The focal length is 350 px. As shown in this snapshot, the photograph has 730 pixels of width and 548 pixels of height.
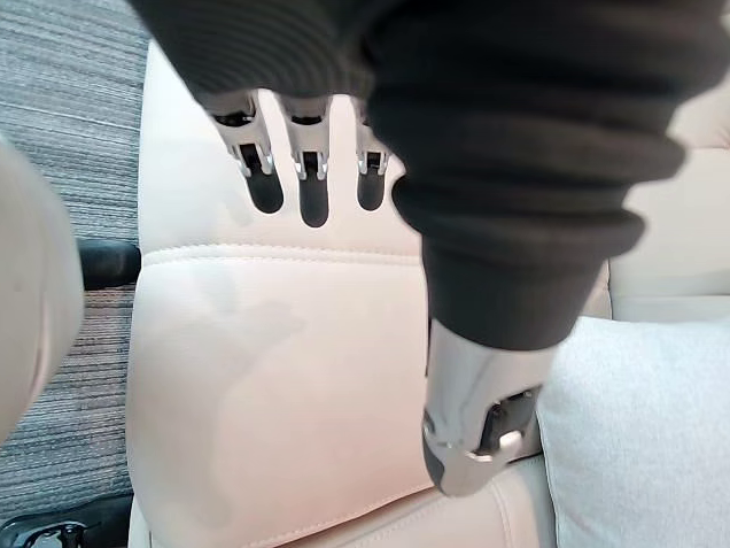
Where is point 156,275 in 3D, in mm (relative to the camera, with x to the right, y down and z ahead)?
(-147, 1, 251)

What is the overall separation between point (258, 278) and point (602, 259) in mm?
217

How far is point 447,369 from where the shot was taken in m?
0.075

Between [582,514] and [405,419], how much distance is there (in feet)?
0.785

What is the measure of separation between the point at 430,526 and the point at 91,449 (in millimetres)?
607

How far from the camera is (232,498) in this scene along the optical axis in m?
0.232

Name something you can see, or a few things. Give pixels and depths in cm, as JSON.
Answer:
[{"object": "grey cushion", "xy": [641, 434], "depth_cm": 31.3}]

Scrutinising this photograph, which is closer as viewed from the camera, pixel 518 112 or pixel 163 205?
pixel 518 112

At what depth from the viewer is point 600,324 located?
0.374 meters

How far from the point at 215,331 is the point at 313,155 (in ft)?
0.500

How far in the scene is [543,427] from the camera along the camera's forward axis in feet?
1.220

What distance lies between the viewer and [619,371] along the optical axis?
0.335 metres

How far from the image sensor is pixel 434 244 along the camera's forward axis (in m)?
0.062

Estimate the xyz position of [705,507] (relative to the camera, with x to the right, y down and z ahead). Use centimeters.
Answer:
(29.7, 20.3, 28.6)

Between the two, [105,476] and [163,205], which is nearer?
[163,205]

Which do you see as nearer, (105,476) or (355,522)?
(355,522)

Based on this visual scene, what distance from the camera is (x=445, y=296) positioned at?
6.6cm

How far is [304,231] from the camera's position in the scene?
0.817 feet
